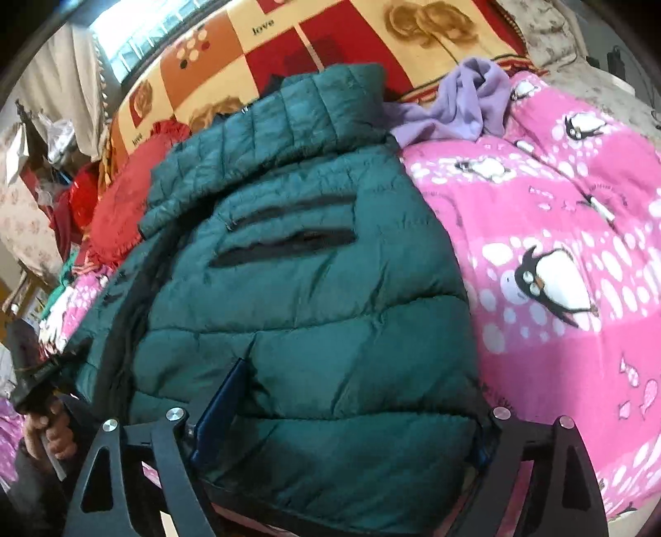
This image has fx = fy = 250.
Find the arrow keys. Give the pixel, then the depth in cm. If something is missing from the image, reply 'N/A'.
N/A
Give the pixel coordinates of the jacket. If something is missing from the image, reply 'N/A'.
(314, 306)
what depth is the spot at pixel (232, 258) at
approximately 17.1 centimetres
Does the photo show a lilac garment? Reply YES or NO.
YES
